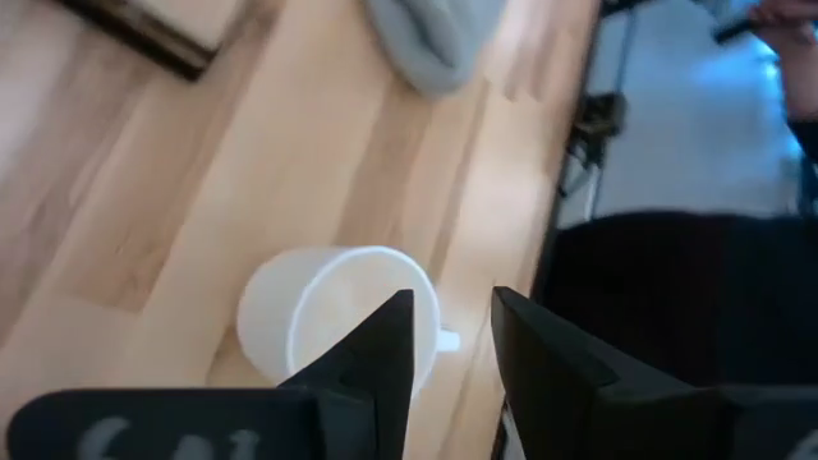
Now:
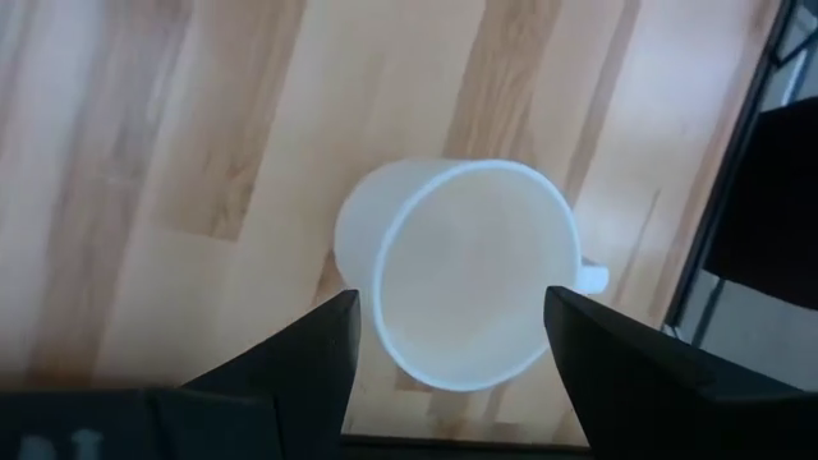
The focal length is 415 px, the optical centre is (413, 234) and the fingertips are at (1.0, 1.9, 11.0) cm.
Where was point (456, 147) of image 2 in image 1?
[344, 240]
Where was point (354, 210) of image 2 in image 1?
[259, 287]
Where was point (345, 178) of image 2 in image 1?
[248, 261]
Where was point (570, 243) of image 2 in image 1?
[432, 311]
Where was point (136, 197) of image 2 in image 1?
[41, 269]
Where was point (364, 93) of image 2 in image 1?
[270, 195]
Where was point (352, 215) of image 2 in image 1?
[257, 291]
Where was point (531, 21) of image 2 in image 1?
[400, 153]
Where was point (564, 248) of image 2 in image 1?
[427, 317]
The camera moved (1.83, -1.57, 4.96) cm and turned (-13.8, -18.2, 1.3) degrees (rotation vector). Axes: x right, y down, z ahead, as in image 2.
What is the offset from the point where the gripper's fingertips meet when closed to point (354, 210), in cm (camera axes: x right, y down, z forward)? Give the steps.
In image 1: (259, 287)
Lens distortion: small
Corrected for the turn = (259, 287) rotated by (13.8, 18.2, -1.3) degrees = (398, 187)
Disparity in x = 398 − 354 = 44 px
Pixels from centre = 398 − 413 = -15 px
Depth = (focal length × move right − pixels from centre × move ahead) ÷ disparity = (415 × 1.83 − (-15) × 4.96) ÷ 44 = (759.45 − (-74.4)) ÷ 44 = 833.85 ÷ 44 = 19.0 cm
Right of the camera = (x − centre x) × depth ÷ focal length = (354 − 413) × 19.0 ÷ 415 = -2.7 cm
Down from the camera = (y − centre y) × depth ÷ focal length = (210 − 234) × 19.0 ÷ 415 = -1.1 cm
Offset = (right, down, depth) − fingertips = (-2.7, -1.1, 19.0) − (1.0, 1.9, 11.0) = (-3.7, -3.0, 8.0) cm
Between the fingers? no
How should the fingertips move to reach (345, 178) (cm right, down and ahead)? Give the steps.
In image 1: (248, 261)
Lens distortion: small
Corrected for the turn = (248, 261) rotated by (13.8, 18.2, -1.3) degrees = (387, 163)
Disparity in x = 387 − 345 = 42 px
Pixels from centre = 387 − 413 = -26 px
Depth = (focal length × move right − pixels from centre × move ahead) ÷ disparity = (415 × 1.83 − (-26) × 4.96) ÷ 42 = (759.45 − (-128.96)) ÷ 42 = 888.41 ÷ 42 = 21.2 cm
Right of the camera = (x − centre x) × depth ÷ focal length = (345 − 413) × 21.2 ÷ 415 = -3.5 cm
Down from the camera = (y − centre y) × depth ÷ focal length = (178 − 234) × 21.2 ÷ 415 = -2.9 cm
Offset = (right, down, depth) − fingertips = (-3.5, -2.9, 21.2) − (1.0, 1.9, 11.0) = (-4.5, -4.8, 10.2) cm
Between the fingers? no
